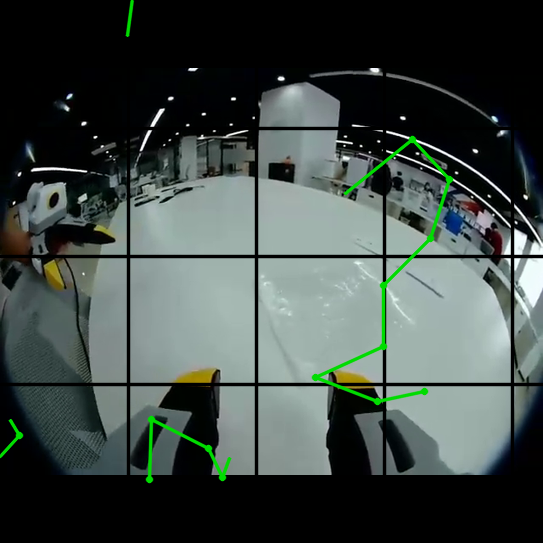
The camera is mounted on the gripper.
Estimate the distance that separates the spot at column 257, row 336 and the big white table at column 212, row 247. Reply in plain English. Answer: The vector from the spot at column 257, row 336 to the big white table at column 212, row 247 has a length of 9.0 inches.
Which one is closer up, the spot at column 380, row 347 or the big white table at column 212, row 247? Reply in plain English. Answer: From the camera's viewpoint, the closer of the spot at column 380, row 347 and the big white table at column 212, row 247 is the spot at column 380, row 347.
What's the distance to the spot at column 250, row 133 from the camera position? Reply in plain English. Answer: The camera sees the spot at column 250, row 133 at a depth of 101.3 inches.
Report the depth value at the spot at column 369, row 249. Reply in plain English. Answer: The distance between the lens and the spot at column 369, row 249 is 15.6 inches.
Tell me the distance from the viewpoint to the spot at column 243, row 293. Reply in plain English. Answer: The spot at column 243, row 293 is at a depth of 9.9 inches.
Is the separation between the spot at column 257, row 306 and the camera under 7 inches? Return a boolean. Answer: False
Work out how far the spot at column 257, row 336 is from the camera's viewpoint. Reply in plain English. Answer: Seen from the camera, the spot at column 257, row 336 lies at a depth of 7.8 inches.
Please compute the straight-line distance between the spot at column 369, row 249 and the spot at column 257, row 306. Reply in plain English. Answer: From the spot at column 369, row 249 to the spot at column 257, row 306 it is 13.0 inches.
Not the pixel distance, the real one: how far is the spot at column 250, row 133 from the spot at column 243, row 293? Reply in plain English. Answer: The distance from the spot at column 250, row 133 to the spot at column 243, row 293 is 151.1 inches.
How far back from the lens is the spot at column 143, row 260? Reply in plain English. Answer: The estimated depth of the spot at column 143, row 260 from the camera is 12.0 inches.
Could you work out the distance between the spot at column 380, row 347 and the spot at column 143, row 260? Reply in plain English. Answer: The distance from the spot at column 380, row 347 to the spot at column 143, row 260 is 17.5 inches.
